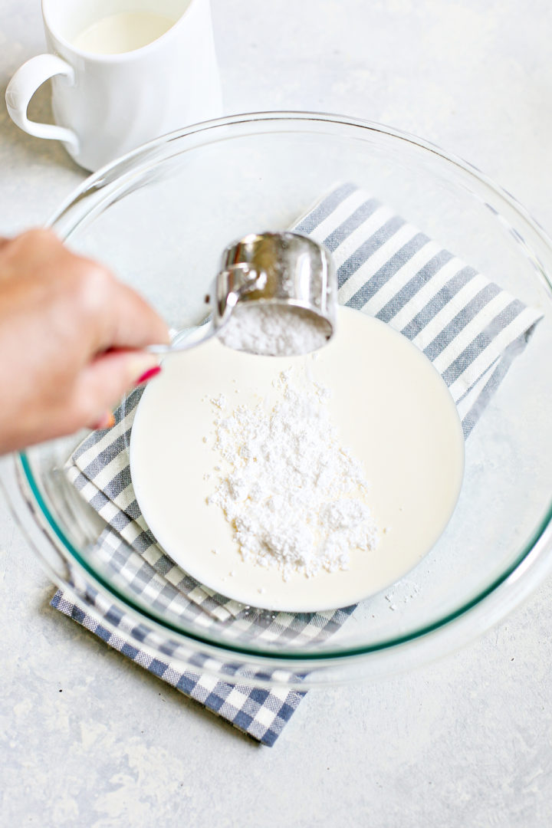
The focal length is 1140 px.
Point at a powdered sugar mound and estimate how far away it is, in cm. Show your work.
Location: (291, 484)
Edges: (263, 403), (321, 570)
Apparent span = √((321 − 263)² + (570 − 403)²) = 177 px
Real span ≈ 9.4 cm
Distance = focal length × real span / apparent span = 1140 × 9.4 / 177 = 60.5 cm
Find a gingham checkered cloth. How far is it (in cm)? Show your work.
Location: (379, 291)
Edges: (131, 655), (449, 254)
Apparent span = √((449 − 131)² + (655 − 254)²) = 512 px
Real span ≈ 29.0 cm
Distance = focal length × real span / apparent span = 1140 × 29.0 / 512 = 64.6 cm
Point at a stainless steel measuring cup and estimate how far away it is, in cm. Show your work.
Location: (268, 284)
Edges: (149, 349), (331, 261)
Apparent span = √((331 − 149)² + (349 − 261)²) = 202 px
Real span ≈ 9.6 cm
Distance = focal length × real span / apparent span = 1140 × 9.6 / 202 = 54.2 cm
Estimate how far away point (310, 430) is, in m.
0.614
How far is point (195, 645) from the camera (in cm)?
54.8
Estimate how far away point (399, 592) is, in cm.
60.2
